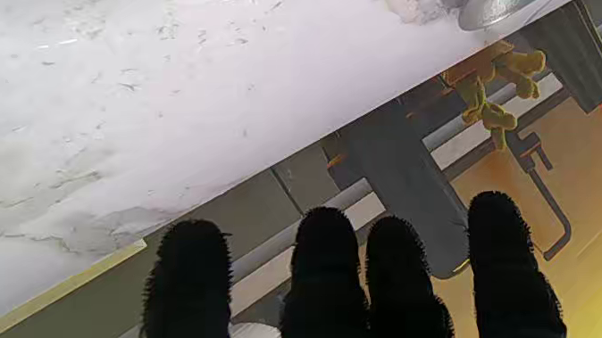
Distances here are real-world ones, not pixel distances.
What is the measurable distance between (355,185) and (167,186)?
0.22 meters

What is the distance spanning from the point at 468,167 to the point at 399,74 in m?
0.18

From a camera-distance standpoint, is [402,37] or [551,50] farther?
[551,50]

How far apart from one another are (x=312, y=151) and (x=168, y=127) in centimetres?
26.5

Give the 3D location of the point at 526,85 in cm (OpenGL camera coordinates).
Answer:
(30.9, 11.7, -62.5)

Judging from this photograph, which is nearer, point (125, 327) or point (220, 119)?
point (220, 119)

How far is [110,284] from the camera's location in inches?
19.17

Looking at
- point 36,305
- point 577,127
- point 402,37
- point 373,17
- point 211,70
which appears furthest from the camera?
point 577,127

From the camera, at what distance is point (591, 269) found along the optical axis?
60.2 centimetres

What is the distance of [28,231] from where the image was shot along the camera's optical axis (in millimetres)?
309

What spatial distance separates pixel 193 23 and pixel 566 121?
59.6cm

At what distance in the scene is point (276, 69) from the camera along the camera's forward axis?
0.29 metres

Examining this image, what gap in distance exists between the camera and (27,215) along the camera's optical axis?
0.944 feet

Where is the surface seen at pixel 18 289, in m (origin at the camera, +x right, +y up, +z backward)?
(-0.198, -0.087, -0.402)

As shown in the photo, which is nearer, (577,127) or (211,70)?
(211,70)

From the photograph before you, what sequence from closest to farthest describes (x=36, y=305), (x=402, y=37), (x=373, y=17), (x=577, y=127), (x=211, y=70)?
(x=211, y=70) < (x=373, y=17) < (x=402, y=37) < (x=36, y=305) < (x=577, y=127)

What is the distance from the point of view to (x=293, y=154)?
20.77 inches

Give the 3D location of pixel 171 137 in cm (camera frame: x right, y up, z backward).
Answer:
(-7.0, 1.8, -29.9)

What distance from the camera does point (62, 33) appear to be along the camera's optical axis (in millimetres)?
171

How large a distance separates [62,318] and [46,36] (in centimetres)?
37.4

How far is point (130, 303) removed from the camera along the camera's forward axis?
1.602 feet

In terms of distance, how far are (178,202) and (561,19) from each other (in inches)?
23.00

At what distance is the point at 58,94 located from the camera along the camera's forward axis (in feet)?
0.66
